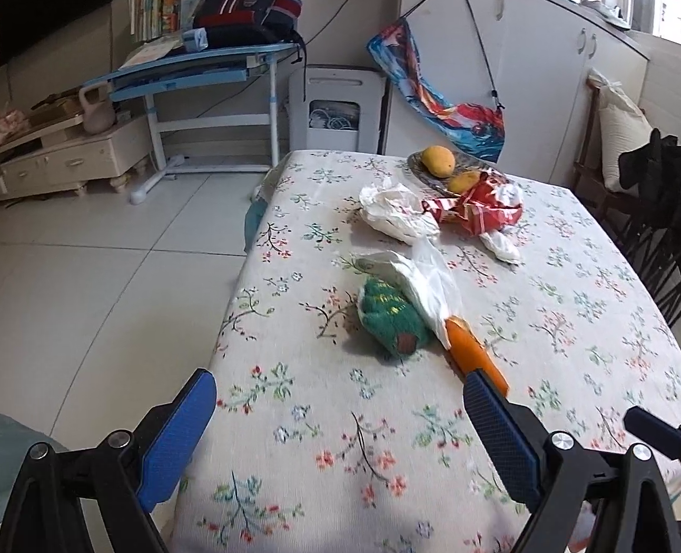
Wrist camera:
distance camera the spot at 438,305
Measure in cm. 22.3
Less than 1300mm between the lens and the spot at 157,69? Yes.
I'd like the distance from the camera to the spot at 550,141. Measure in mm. 1097
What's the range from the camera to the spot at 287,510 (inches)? 5.4
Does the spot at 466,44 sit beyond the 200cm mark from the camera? No.
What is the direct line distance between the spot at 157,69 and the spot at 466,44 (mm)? 1092
